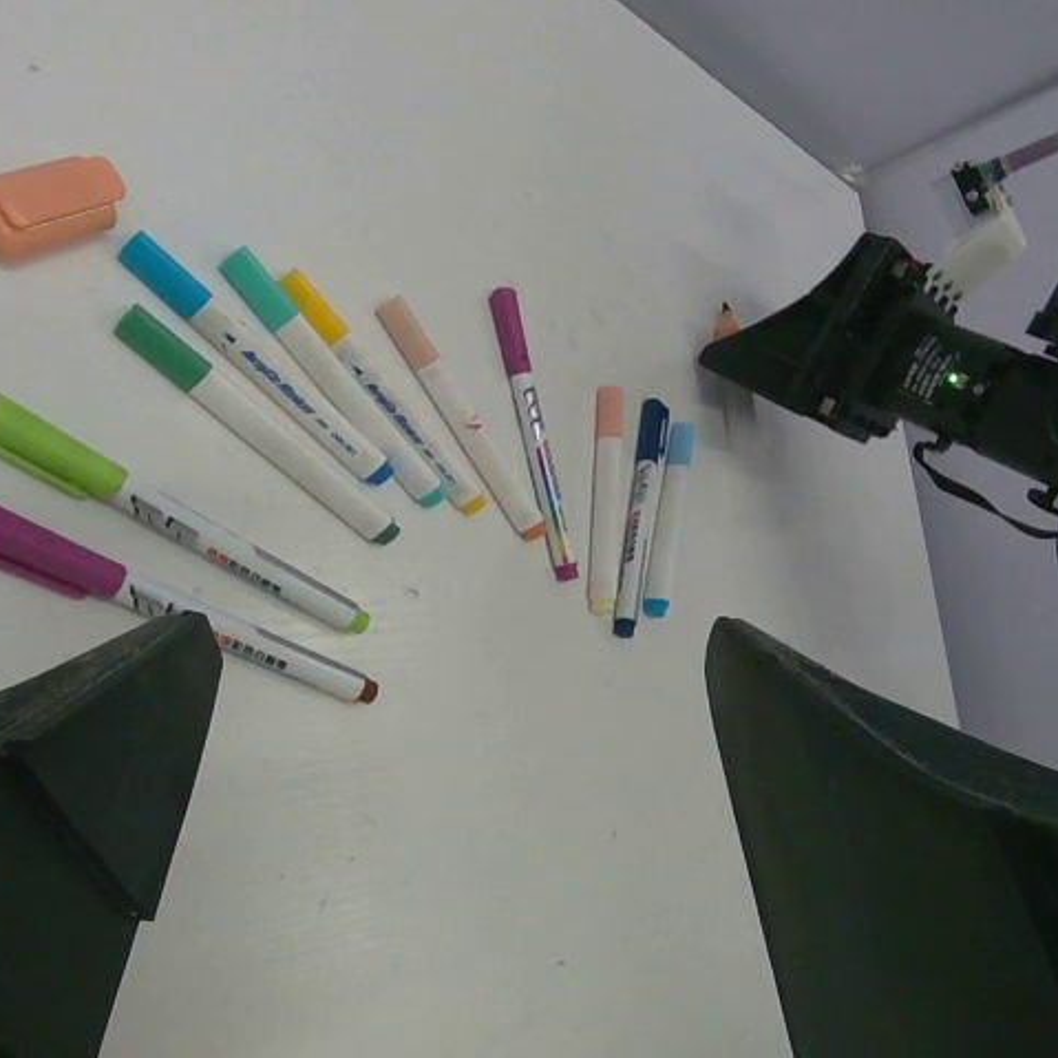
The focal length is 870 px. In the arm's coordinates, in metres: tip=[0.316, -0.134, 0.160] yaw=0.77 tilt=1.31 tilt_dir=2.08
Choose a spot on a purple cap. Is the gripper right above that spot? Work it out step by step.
Purple cap: pixel (509, 330)
Going straight down, the gripper lands at: (115, 702)
Gap right in the picture ~ 0.154 m
Gap up in the picture ~ 0.186 m
Picture right, in the arm's axes = (cos(yaw), sin(yaw)) = (cos(0.77), sin(0.77)) = (0.718, 0.696)
Picture up, in the arm's axes = (-sin(yaw), cos(yaw)) = (-0.696, 0.718)
Move = gap right * picture right + gap up * picture up = 0.154 * (0.718, 0.696) + 0.186 * (-0.696, 0.718) = (-0.019, 0.241) m
Target = tip + move = (0.316, -0.134) + (-0.019, 0.241) = (0.297, 0.107) m
Length of the move = sqrt((-0.019)**2 + 0.241**2) = 0.242 m
Lined up (within 0.02 m)? 0.242 >= 0.02, so no
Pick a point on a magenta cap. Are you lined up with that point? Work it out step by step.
Magenta cap: pixel (49, 551)
Going straight down, the gripper lands at: (115, 702)
Gap right in the picture ~ -0.028 m
Gap up in the picture ~ 0.038 m
Picture right, in the arm's axes = (cos(yaw), sin(yaw)) = (cos(0.77), sin(0.77)) = (0.718, 0.696)
Picture up, in the arm's axes = (-sin(yaw), cos(yaw)) = (-0.696, 0.718)
Move = gap right * picture right + gap up * picture up = -0.028 * (0.718, 0.696) + 0.038 * (-0.696, 0.718) = (-0.047, 0.008) m
Target = tip + move = (0.316, -0.134) + (-0.047, 0.008) = (0.269, -0.126) m
Length of the move = sqrt((-0.047)**2 + 0.008**2) = 0.048 m
Lined up (within 0.02 m)? 0.048 >= 0.02, so no
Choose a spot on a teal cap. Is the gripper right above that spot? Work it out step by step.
Teal cap: pixel (257, 288)
Going straight down, the gripper lands at: (115, 702)
Gap right in the picture ~ 0.027 m
Gap up in the picture ~ 0.150 m
Picture right, in the arm's axes = (cos(yaw), sin(yaw)) = (cos(0.77), sin(0.77)) = (0.718, 0.696)
Picture up, in the arm's axes = (-sin(yaw), cos(yaw)) = (-0.696, 0.718)
Move = gap right * picture right + gap up * picture up = 0.027 * (0.718, 0.696) + 0.150 * (-0.696, 0.718) = (-0.085, 0.126) m
Target = tip + move = (0.316, -0.134) + (-0.085, 0.126) = (0.231, -0.008) m
Length of the move = sqrt((-0.085)**2 + 0.126**2) = 0.152 m
Lined up (within 0.02 m)? 0.152 >= 0.02, so no
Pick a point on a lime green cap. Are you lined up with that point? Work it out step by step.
Lime green cap: pixel (51, 445)
Going straight down, the gripper lands at: (115, 702)
Gap right in the picture ~ -0.033 m
Gap up in the picture ~ 0.070 m
Picture right, in the arm's axes = (cos(yaw), sin(yaw)) = (cos(0.77), sin(0.77)) = (0.718, 0.696)
Picture up, in the arm's axes = (-sin(yaw), cos(yaw)) = (-0.696, 0.718)
Move = gap right * picture right + gap up * picture up = -0.033 * (0.718, 0.696) + 0.070 * (-0.696, 0.718) = (-0.072, 0.027) m
Target = tip + move = (0.316, -0.134) + (-0.072, 0.027) = (0.244, -0.107) m
Length of the move = sqrt((-0.072)**2 + 0.027**2) = 0.077 m
Lined up (within 0.02 m)? 0.077 >= 0.02, so no
